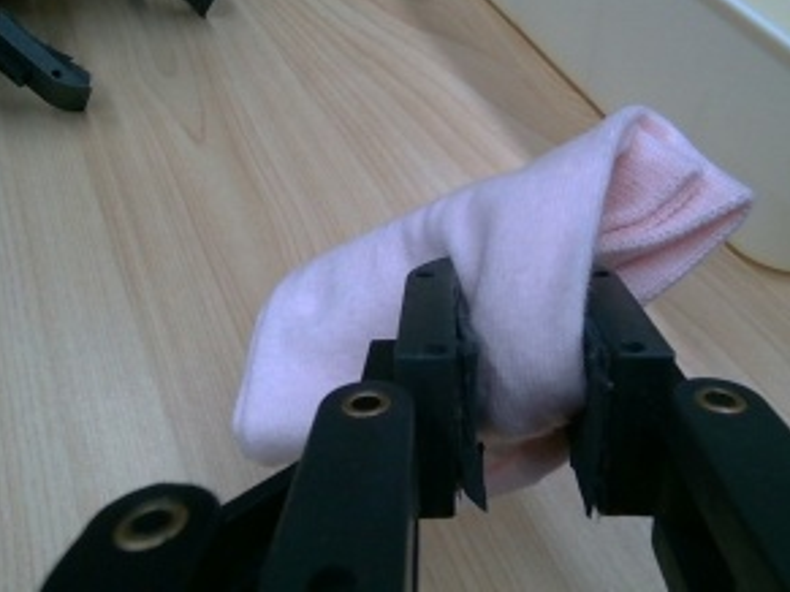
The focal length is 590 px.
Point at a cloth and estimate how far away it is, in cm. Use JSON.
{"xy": [625, 205], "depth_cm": 10.3}
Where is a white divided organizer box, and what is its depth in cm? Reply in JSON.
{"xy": [753, 42], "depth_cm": 15.9}
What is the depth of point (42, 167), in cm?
22.9
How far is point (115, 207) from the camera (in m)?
0.217
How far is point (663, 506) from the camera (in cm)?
7.1
